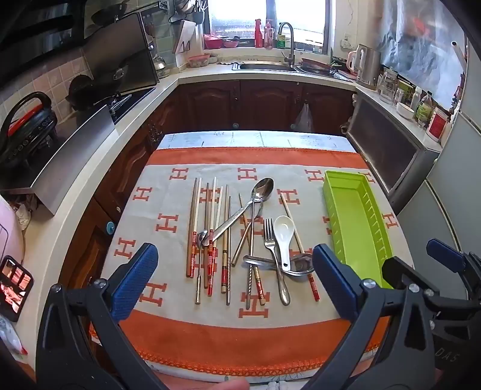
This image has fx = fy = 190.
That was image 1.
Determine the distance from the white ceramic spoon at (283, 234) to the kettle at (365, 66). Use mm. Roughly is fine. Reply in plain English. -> Approximately 1249 mm.
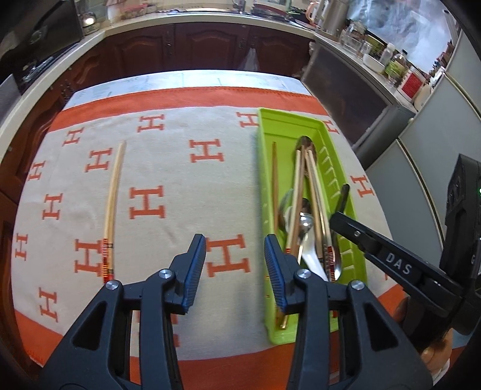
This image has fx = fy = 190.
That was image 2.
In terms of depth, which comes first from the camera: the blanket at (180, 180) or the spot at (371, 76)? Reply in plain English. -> It looks like the blanket at (180, 180) is nearer.
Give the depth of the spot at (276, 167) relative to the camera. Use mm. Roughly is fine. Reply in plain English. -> Somewhere near 259 mm.
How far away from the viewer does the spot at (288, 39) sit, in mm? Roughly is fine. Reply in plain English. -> The spot at (288, 39) sits about 717 mm away.
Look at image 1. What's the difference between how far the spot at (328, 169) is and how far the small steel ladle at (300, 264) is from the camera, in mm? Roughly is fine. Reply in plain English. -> Approximately 179 mm.
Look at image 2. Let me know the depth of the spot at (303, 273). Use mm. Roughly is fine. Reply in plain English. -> It's about 77 mm away.
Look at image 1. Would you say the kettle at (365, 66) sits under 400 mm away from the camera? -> No
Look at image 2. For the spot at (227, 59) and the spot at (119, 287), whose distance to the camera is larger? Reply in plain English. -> The spot at (227, 59), by depth.
